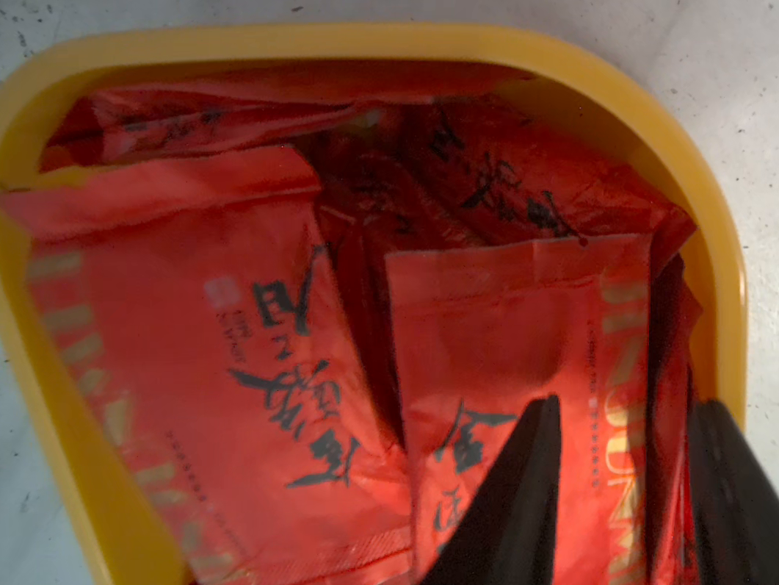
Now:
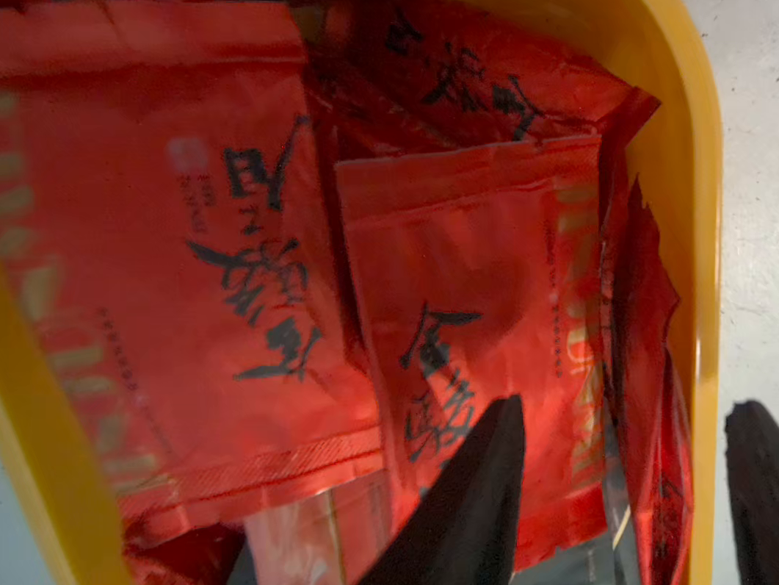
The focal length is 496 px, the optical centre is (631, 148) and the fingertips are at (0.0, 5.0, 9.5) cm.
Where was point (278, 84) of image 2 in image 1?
[295, 216]
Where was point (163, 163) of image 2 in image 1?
[203, 303]
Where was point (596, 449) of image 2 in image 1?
[634, 568]
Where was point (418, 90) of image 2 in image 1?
[458, 195]
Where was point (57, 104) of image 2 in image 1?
[114, 257]
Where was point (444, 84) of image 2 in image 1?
[482, 192]
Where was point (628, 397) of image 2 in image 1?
[664, 516]
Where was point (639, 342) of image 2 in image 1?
[673, 451]
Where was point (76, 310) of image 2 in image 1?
[149, 435]
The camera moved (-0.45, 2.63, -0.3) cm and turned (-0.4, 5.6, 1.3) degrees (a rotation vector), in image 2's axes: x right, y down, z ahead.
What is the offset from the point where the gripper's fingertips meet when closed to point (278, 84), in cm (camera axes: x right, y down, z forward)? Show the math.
In image 1: (295, 216)
Lens distortion: small
Corrected for the turn = (295, 216) rotated by (0.4, -5.6, -1.3) degrees = (221, 226)
Shift in y = 226 - 84 = 142 px
Pixels from centre = 226 - 148 = 78 px
Depth = (focal length * move down - pixels from centre * move ahead) / shift = (496 * 2.63 - 78 * (-0.3)) / 142 = (1304.48 - (-23.4)) / 142 = 1327.88 / 142 = 9.4 cm
Right of the camera = (x - centre x) * depth / focal length = (278 - 631) * 9.4 / 496 = -6.7 cm
Down from the camera = (y - centre y) * depth / focal length = (84 - 148) * 9.4 / 496 = -1.2 cm
From the fingertips = (right, down, depth) - fingertips = (-6.7, -1.2, 9.4) - (0.0, 5.0, 9.5) = (-6.7, -6.2, -0.1) cm
Would closing now pinch that exact spot? no
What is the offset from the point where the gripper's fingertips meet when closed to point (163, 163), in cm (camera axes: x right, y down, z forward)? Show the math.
In image 1: (203, 303)
Lens distortion: small
Corrected for the turn = (203, 303) rotated by (0.4, -5.6, -1.3) degrees = (116, 325)
Shift in y = 325 - 163 = 162 px
Pixels from centre = 325 - 148 = 177 px
Depth = (focal length * move down - pixels from centre * move ahead) / shift = (496 * 2.63 - 177 * (-0.3)) / 162 = (1304.48 - (-53.1)) / 162 = 1357.58 / 162 = 8.4 cm
Right of the camera = (x - centre x) * depth / focal length = (163 - 631) * 8.4 / 496 = -7.9 cm
Down from the camera = (y - centre y) * depth / focal length = (163 - 148) * 8.4 / 496 = 0.3 cm
From the fingertips = (right, down, depth) - fingertips = (-7.9, 0.3, 8.4) - (0.0, 5.0, 9.5) = (-7.9, -4.7, -1.1) cm
Would closing now pinch that exact spot? no
